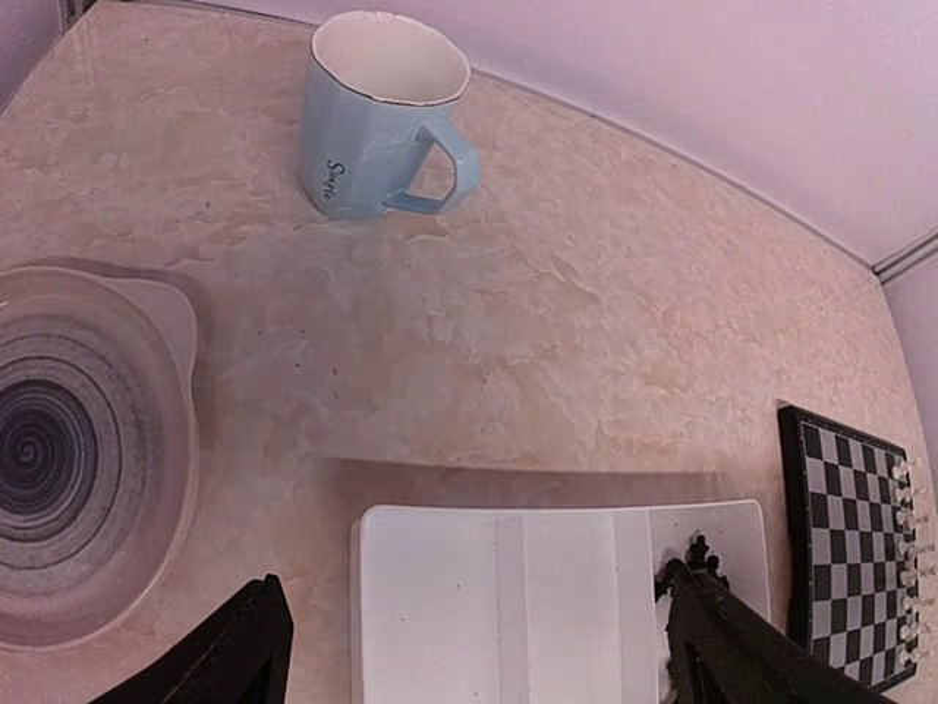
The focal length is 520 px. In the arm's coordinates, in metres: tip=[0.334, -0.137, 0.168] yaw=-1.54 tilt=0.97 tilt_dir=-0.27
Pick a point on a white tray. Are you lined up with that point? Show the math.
White tray: pixel (484, 607)
Where the gripper would land, going straight down: (345, 594)
Gap right in the picture ≈ 0.073 m
Gap up in the picture ≈ -0.007 m
Picture right, in the arm's axes = (cos(yaw), sin(yaw)) = (cos(-1.54), sin(-1.54)) = (0.031, -1.000)
Picture up, in the arm's axes = (-sin(yaw), cos(yaw)) = (1.000, 0.031)
Move = gap right × picture right + gap up × picture up = 0.073 × (0.031, -1.000) + (-0.007) × (1.000, 0.031) = (-0.005, -0.073) m
Target = tip + move = (0.334, -0.137) + (-0.005, -0.073) = (0.329, -0.210) m
Length of the move = √((-0.005)² + (-0.073)²) = 0.073 m
Lined up (within 0.02 m)? 0.073 ≥ 0.02, so no
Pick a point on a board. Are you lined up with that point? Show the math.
Board: pixel (847, 615)
Where the gripper would land, going straight down: (345, 594)
Gap right in the picture ≈ 0.419 m
Gap up in the picture ≈ -0.066 m
Picture right, in the arm's axes = (cos(yaw), sin(yaw)) = (cos(-1.54), sin(-1.54)) = (0.031, -1.000)
Picture up, in the arm's axes = (-sin(yaw), cos(yaw)) = (1.000, 0.031)
Move = gap right × picture right + gap up × picture up = 0.419 × (0.031, -1.000) + (-0.066) × (1.000, 0.031) = (-0.053, -0.421) m
Target = tip + move = (0.334, -0.137) + (-0.053, -0.421) = (0.281, -0.558) m
Length of the move = √((-0.053)² + (-0.421)²) = 0.424 m
Lined up (within 0.02 m)? 0.424 ≥ 0.02, so no
